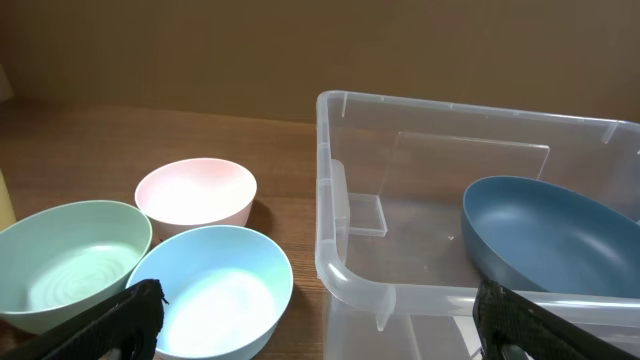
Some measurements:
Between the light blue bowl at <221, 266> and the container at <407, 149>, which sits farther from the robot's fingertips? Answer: container
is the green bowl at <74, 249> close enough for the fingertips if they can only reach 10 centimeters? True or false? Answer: False
